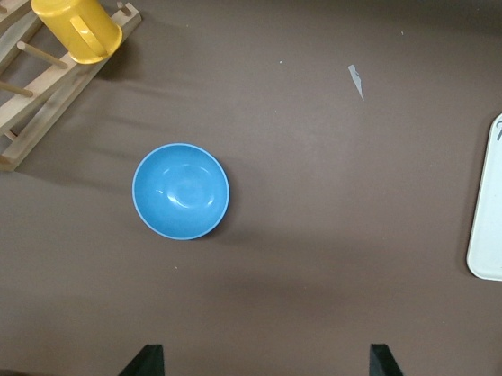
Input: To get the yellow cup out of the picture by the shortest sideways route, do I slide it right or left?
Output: Left
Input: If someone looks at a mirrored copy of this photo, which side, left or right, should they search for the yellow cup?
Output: Right
